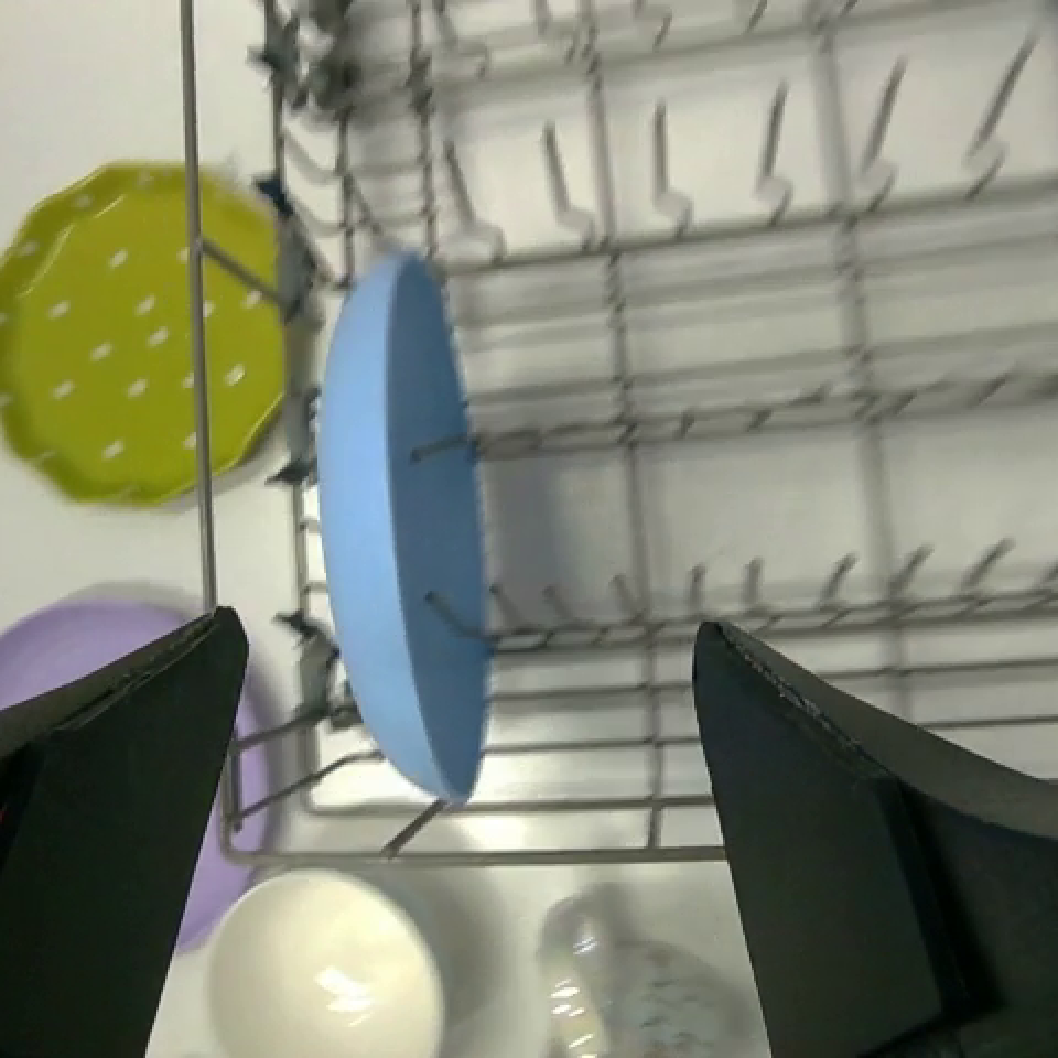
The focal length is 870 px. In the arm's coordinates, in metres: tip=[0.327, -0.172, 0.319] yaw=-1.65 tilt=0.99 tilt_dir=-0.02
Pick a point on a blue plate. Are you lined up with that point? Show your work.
Blue plate: at (397, 629)
Where the gripper would land if lowered vertically: (542, 632)
Error right in the picture ≈ -0.029 m
Error up in the picture ≈ 0.002 m
Picture right, in the arm's axes = (cos(yaw), sin(yaw)) = (cos(-1.65), sin(-1.65)) = (-0.079, -0.997)
Picture up, in the arm's axes = (-sin(yaw), cos(yaw)) = (0.997, -0.079)
Move = error right × picture right + error up × picture up = -0.029 × (-0.079, -0.997) + 0.002 × (0.997, -0.079) = (0.004, 0.029) m
Target = tip + move = (0.327, -0.172) + (0.004, 0.029) = (0.331, -0.143) m
Distance to move = √(0.004² + 0.029²) = 0.029 m
Lined up (within 0.02 m)? 0.029 ≥ 0.02, so no
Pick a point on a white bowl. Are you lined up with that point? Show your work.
White bowl: at (322, 970)
Where the gripper would land if lowered vertically: (542, 632)
Error right in the picture ≈ -0.112 m
Error up in the picture ≈ -0.173 m
Picture right, in the arm's axes = (cos(yaw), sin(yaw)) = (cos(-1.65), sin(-1.65)) = (-0.079, -0.997)
Picture up, in the arm's axes = (-sin(yaw), cos(yaw)) = (0.997, -0.079)
Move = error right × picture right + error up × picture up = -0.112 × (-0.079, -0.997) + (-0.173) × (0.997, -0.079) = (-0.164, 0.125) m
Target = tip + move = (0.327, -0.172) + (-0.164, 0.125) = (0.163, -0.047) m
Distance to move = √((-0.164)² + 0.125²) = 0.206 m
Lined up (within 0.02 m)? 0.206 ≥ 0.02, so no
